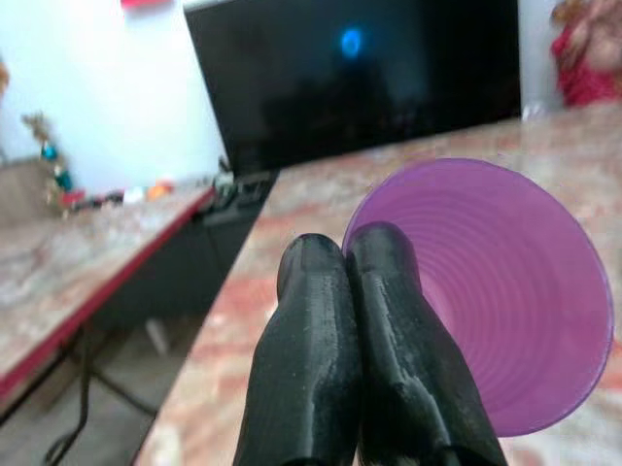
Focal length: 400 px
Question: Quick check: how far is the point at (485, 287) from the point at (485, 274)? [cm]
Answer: 0.5 centimetres

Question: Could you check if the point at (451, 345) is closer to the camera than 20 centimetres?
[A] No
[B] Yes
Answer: [B]

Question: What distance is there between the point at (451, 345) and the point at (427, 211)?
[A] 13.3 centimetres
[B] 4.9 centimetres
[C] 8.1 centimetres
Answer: [C]

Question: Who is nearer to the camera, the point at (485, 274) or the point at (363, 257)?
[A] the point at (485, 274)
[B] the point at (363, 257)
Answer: [B]

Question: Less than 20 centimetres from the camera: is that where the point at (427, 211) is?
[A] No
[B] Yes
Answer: [B]

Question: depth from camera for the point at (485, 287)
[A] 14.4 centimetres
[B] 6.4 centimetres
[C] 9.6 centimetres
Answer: [A]

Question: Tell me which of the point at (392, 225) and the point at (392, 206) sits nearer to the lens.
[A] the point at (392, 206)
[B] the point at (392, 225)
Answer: [B]

